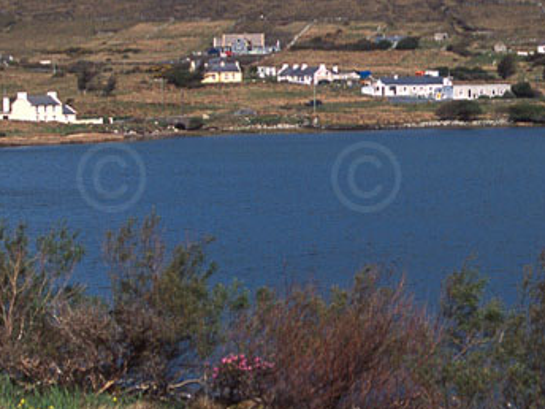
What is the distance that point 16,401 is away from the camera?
407 inches

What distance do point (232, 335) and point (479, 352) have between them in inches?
98.9

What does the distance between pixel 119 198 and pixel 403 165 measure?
19498 millimetres

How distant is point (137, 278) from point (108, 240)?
3.87 feet

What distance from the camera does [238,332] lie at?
12.0m

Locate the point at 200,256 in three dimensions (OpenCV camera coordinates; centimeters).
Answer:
(-83, 60, 1382)

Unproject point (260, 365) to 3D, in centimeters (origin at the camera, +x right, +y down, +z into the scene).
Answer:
(-11, 152, 1126)

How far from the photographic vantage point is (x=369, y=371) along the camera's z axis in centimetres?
1095

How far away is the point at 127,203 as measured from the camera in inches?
1735

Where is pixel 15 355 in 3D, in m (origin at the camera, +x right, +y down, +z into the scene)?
(-2.63, 1.55, 12.33)

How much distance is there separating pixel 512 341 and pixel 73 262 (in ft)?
18.9

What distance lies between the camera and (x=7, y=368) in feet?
40.9

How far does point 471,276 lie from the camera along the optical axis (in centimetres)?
1329

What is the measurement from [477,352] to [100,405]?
3.76 meters

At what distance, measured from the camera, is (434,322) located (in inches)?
500

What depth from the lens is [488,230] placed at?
35.5 meters

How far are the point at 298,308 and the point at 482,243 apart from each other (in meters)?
21.9

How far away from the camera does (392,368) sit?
1097cm
